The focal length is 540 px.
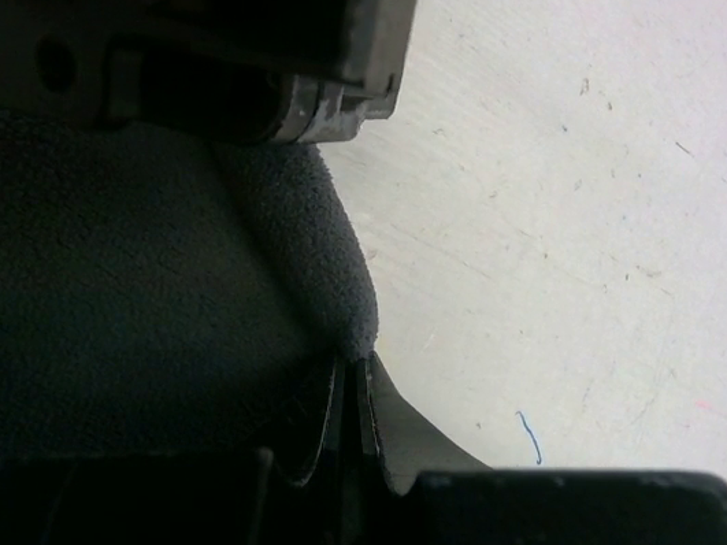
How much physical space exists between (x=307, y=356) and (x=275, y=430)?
0.203 feet

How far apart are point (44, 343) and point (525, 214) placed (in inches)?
6.14

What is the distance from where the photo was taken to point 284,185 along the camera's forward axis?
0.461ft

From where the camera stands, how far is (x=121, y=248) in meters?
0.131

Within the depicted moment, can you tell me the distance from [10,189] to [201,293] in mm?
49

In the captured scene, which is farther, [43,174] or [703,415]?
[703,415]

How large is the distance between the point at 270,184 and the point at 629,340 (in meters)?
0.165

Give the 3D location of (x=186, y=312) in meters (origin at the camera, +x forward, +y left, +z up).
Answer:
(0.138, 0.046, -0.010)

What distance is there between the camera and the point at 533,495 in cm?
3.2

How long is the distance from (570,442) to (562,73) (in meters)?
0.141

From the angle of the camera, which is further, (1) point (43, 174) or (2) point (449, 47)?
(2) point (449, 47)

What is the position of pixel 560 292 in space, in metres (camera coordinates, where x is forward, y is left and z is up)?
(0.204, -0.074, -0.008)

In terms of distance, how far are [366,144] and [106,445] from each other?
11.1 centimetres

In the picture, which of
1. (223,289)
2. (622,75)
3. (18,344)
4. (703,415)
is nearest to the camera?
(18,344)

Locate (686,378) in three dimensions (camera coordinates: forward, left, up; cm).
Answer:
(23.9, -14.5, -4.8)

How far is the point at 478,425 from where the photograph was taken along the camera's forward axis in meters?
0.186

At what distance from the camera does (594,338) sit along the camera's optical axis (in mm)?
212

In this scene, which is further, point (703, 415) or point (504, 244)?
point (703, 415)

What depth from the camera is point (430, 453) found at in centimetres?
8.0

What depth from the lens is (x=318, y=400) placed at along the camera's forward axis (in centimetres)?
10.4

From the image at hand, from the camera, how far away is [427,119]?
0.581 feet

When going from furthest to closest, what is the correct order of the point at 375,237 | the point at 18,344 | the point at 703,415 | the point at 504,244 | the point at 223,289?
1. the point at 703,415
2. the point at 504,244
3. the point at 375,237
4. the point at 223,289
5. the point at 18,344

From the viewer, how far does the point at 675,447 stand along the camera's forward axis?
23.6 cm
